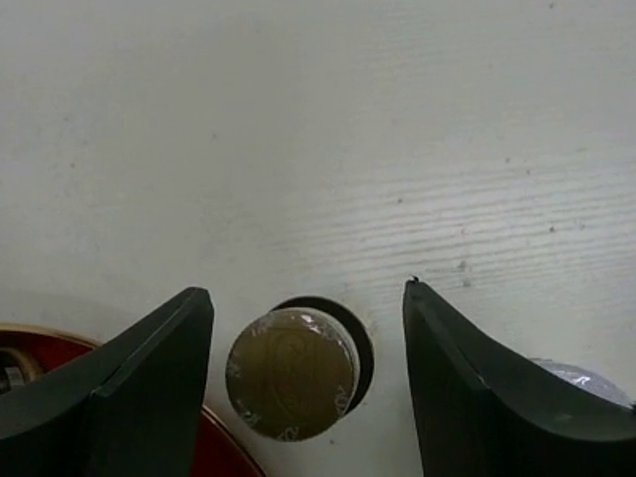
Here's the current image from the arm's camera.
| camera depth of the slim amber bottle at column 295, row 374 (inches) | 5 |
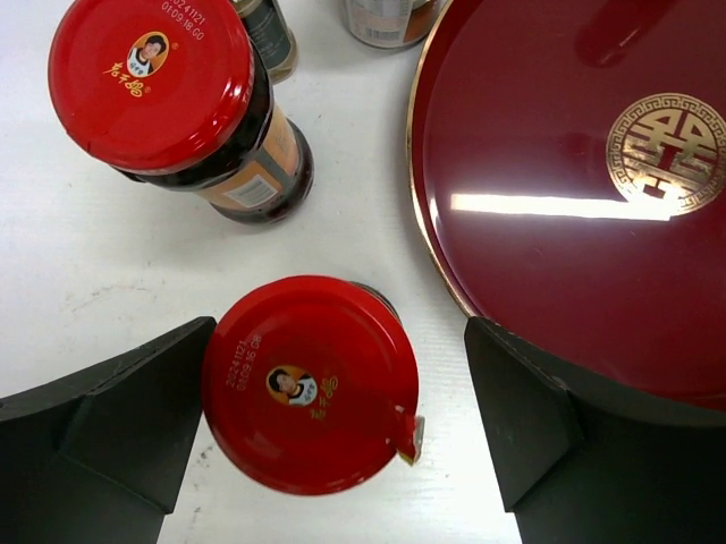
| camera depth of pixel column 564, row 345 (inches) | 10 |
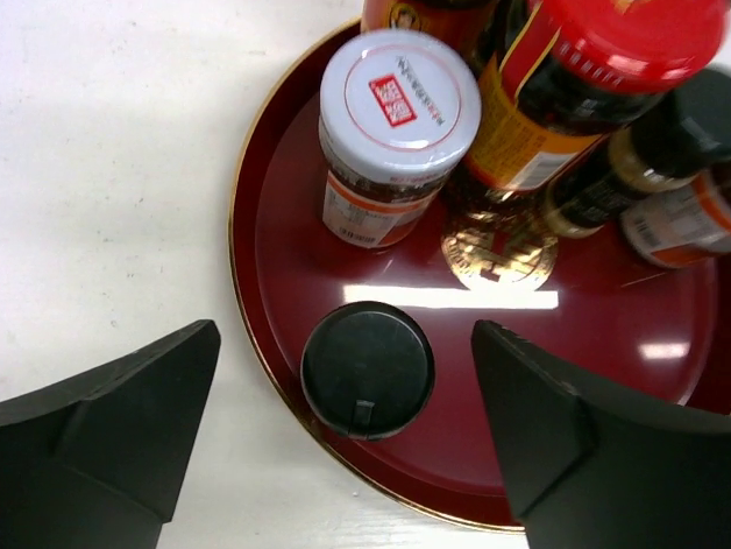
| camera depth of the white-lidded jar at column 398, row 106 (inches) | 7 |
